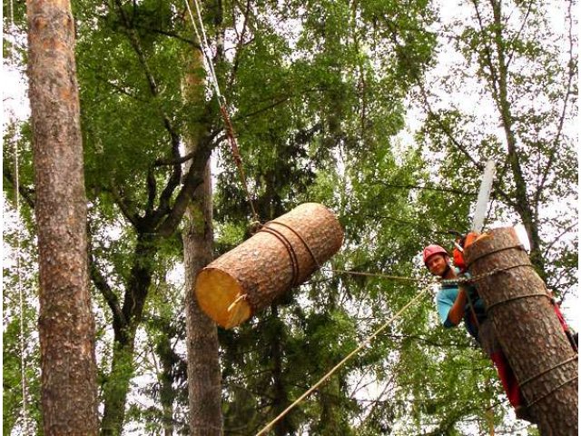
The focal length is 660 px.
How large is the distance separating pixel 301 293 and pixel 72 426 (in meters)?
8.47

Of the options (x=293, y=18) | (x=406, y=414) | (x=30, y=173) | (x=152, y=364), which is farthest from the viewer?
(x=152, y=364)

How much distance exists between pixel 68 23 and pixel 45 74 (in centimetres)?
54

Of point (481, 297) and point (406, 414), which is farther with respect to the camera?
point (406, 414)

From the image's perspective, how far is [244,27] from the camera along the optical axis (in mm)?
8977

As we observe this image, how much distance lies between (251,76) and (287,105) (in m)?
0.89

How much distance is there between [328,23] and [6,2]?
4.26 m

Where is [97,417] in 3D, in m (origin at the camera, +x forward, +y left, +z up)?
(4.16, 1.21, -1.25)

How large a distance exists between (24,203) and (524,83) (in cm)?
720

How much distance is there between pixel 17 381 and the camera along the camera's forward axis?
7.84 meters

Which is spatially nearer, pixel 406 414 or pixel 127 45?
pixel 127 45

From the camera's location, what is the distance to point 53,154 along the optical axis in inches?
180

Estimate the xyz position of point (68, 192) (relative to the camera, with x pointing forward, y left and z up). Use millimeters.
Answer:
(4504, 1510, 176)

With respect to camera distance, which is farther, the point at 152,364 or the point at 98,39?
the point at 152,364

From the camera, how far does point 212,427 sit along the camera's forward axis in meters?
8.41

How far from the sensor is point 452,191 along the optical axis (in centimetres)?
925

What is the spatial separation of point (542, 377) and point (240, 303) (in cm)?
194

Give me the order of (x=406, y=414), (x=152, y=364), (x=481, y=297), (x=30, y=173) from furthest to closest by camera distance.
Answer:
(x=152, y=364)
(x=406, y=414)
(x=30, y=173)
(x=481, y=297)

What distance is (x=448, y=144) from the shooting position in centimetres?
959

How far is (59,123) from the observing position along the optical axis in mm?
4676

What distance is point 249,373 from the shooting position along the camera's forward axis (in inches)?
436

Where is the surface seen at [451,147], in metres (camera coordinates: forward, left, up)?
(9.59, -2.34, 1.02)

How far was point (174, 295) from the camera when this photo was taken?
15.4m
